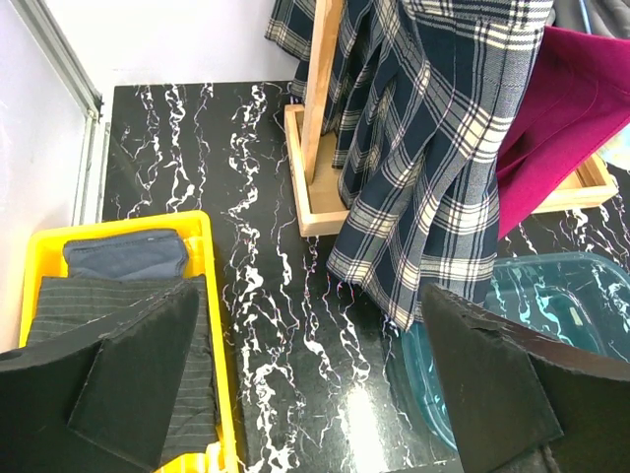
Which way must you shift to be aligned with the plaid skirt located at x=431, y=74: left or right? Right
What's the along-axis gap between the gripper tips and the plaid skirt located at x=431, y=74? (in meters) Roughly 0.231 metres
